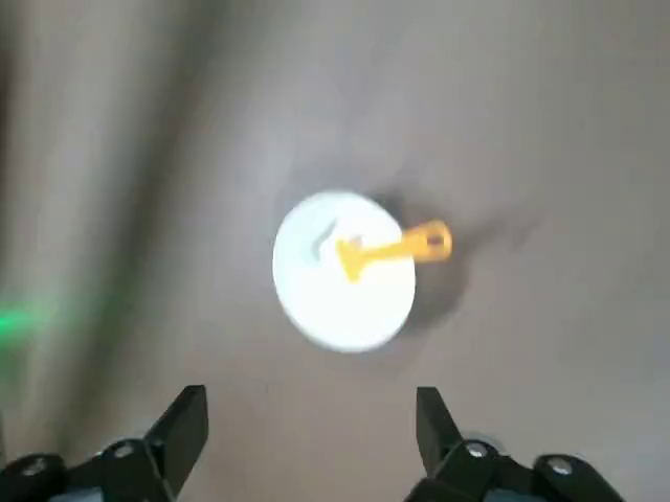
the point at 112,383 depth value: 53.6 centimeters.
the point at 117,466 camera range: 9.2 centimeters.
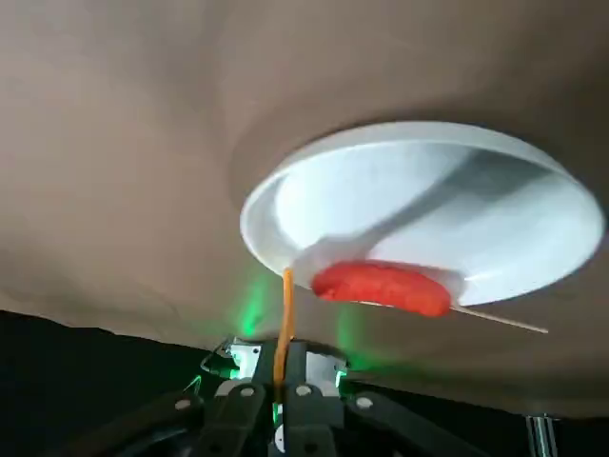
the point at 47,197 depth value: 25.1 centimeters.
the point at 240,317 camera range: 44.7 centimeters.
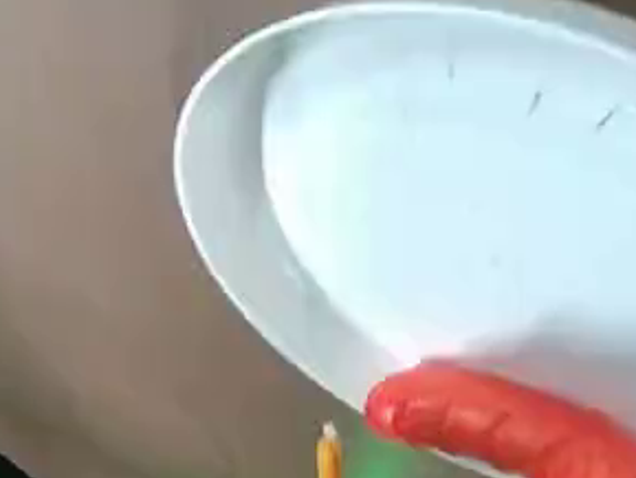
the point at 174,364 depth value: 39.5 centimeters.
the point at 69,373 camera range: 48.1 centimeters.
